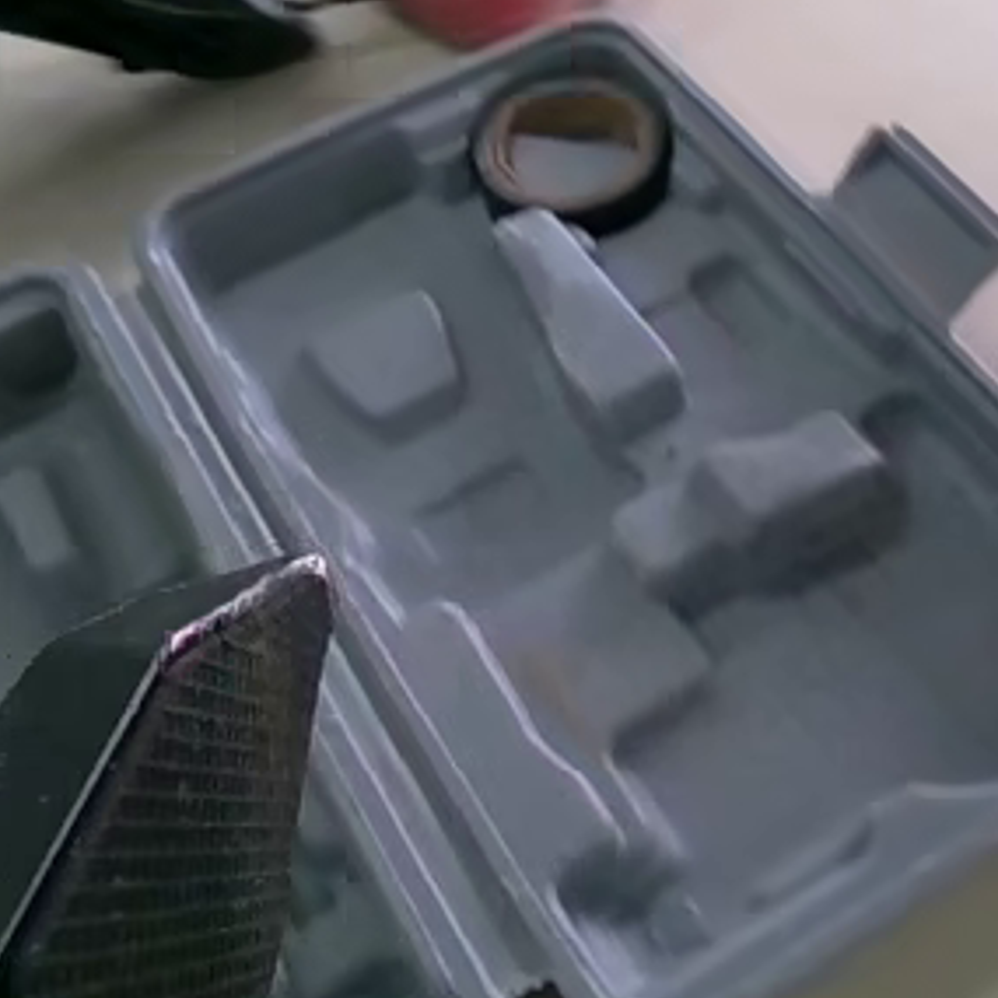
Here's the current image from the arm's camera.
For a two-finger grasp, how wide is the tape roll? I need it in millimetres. roughly 43 millimetres
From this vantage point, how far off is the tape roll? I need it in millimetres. roughly 302 millimetres
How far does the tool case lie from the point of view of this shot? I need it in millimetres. roughly 242 millimetres
